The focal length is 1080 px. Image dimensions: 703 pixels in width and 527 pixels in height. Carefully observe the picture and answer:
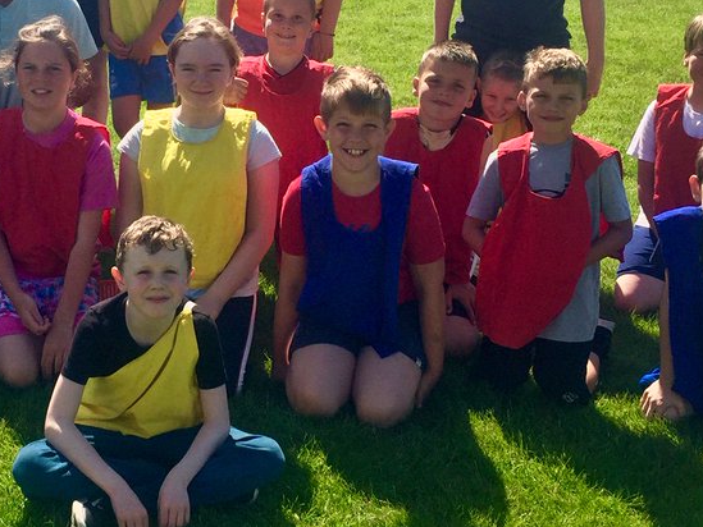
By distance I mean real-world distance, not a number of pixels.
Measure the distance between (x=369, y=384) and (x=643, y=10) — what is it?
1083 centimetres

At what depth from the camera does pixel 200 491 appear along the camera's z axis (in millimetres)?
3611

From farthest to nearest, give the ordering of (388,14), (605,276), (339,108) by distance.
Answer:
1. (388,14)
2. (605,276)
3. (339,108)

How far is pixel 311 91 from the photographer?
16.5 ft

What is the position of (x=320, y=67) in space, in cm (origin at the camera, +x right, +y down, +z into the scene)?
(-14, -93, 511)

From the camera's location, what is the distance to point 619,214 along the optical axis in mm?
4553

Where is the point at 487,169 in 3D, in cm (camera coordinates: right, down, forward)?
(55, -39, 453)

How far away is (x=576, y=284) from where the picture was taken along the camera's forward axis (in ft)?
15.0

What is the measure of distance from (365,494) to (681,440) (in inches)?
50.3

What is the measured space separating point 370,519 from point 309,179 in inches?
52.7

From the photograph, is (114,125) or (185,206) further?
(114,125)

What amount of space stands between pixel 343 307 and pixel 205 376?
36.7 inches

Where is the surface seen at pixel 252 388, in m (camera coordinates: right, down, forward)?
(-0.41, 0.51, 4.51)

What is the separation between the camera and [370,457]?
13.4ft

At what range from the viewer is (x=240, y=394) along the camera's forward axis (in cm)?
443

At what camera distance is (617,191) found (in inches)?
179

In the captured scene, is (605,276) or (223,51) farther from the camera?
(605,276)

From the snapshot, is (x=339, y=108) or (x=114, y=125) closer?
(x=339, y=108)

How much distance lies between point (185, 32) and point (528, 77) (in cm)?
140

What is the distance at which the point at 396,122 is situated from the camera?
4.84 metres

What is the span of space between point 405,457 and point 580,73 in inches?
64.2

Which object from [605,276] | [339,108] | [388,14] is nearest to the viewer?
[339,108]

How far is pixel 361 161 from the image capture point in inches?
165
